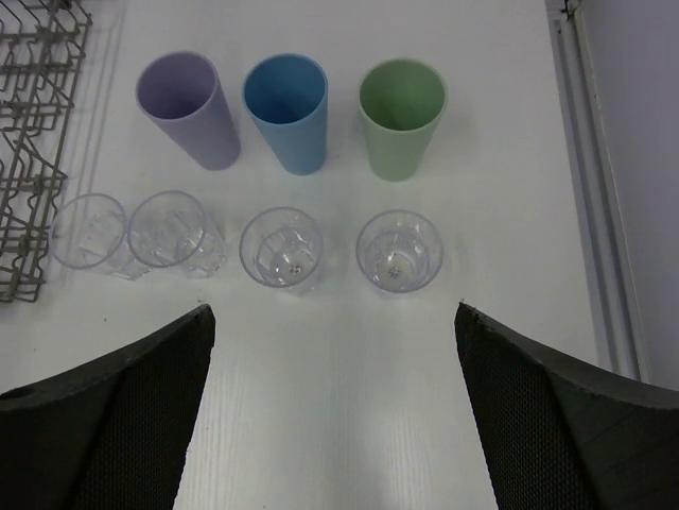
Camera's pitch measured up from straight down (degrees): 17
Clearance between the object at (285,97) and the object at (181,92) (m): 0.022
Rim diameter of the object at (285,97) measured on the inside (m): 0.080
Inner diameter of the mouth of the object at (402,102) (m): 0.079
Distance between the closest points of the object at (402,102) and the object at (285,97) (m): 0.031
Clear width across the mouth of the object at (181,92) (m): 0.079
